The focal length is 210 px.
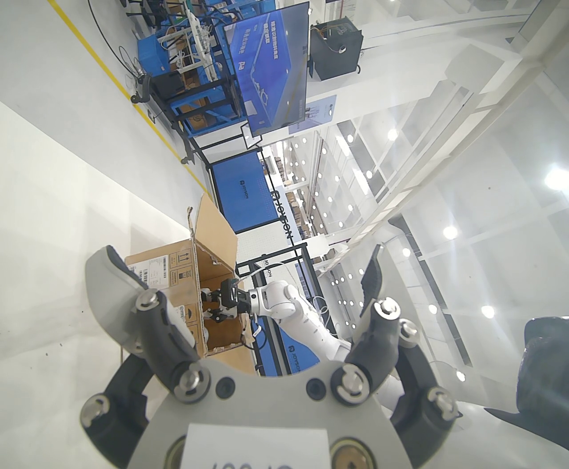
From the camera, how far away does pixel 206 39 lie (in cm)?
234.6

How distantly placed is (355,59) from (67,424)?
4.600 metres

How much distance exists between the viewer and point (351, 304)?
23.851ft

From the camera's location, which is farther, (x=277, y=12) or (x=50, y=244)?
(x=277, y=12)

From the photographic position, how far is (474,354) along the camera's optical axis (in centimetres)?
622.8

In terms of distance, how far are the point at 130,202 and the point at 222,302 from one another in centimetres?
34.5

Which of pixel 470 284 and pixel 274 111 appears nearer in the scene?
pixel 274 111

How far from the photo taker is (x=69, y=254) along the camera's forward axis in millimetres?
331

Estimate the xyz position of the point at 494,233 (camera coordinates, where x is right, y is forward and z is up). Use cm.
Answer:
(557.3, 500.1, 12.8)

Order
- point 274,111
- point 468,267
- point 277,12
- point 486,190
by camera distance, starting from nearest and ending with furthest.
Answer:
point 277,12
point 274,111
point 486,190
point 468,267

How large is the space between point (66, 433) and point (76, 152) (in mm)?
1467

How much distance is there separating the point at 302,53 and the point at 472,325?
8460 millimetres

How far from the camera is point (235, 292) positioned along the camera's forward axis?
532mm

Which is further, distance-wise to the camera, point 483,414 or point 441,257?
point 441,257

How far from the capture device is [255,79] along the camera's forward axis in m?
2.356

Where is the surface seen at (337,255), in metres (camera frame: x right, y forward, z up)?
(2.226, 7.282, -0.573)

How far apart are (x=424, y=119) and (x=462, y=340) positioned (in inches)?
272.28

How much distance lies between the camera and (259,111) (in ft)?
9.062

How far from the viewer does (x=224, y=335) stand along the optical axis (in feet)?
2.135

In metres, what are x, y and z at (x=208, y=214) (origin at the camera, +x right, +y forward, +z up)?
(-0.155, 0.521, 0.059)

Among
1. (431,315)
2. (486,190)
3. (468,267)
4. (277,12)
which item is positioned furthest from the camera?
(431,315)

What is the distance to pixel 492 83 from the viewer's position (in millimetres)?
3550

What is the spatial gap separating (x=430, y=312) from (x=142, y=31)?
10143 millimetres
